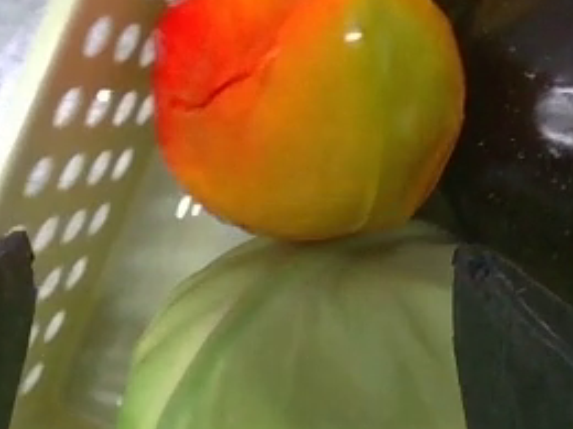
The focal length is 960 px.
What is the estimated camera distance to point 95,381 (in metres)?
0.26

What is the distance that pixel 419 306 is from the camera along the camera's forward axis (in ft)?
0.55

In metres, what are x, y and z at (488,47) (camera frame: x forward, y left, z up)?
(0.171, -0.036, 0.030)

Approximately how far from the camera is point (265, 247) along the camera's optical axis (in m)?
0.20

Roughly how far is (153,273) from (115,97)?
0.06 m

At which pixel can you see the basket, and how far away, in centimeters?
[126, 38], 19.6 centimeters

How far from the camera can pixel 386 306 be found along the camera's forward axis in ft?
0.56

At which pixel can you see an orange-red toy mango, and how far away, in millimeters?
(305, 89), 151 millimeters

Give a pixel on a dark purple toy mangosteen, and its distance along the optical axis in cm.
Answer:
(567, 89), 16.1 cm

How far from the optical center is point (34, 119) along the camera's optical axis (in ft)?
0.57

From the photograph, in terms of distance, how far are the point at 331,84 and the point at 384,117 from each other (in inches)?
0.41

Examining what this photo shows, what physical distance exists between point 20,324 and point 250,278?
5.4 cm

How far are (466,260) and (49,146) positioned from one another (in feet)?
0.28

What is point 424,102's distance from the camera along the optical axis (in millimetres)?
157

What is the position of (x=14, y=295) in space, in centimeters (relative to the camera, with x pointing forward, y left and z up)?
(14.1, 4.0, -1.2)

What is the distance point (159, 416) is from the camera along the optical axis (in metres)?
0.18

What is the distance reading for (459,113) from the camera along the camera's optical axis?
0.17 metres
